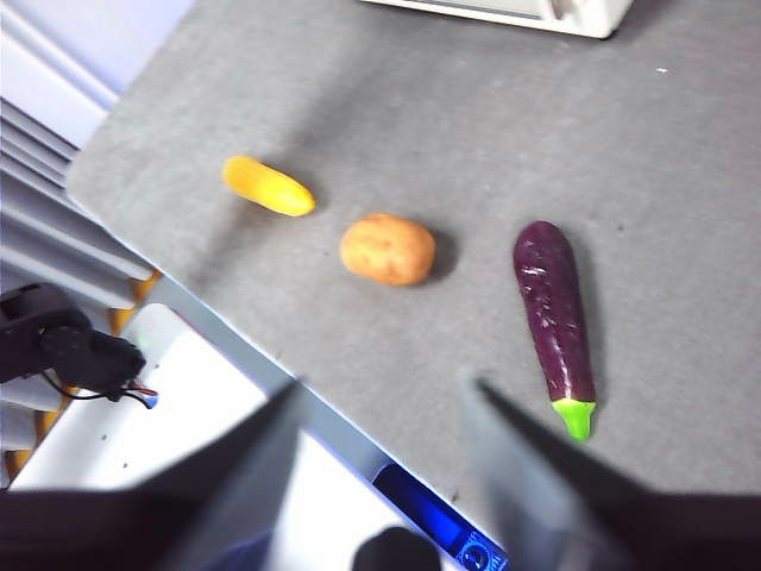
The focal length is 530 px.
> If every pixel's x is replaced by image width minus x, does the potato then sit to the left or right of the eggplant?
right
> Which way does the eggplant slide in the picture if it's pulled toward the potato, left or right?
left
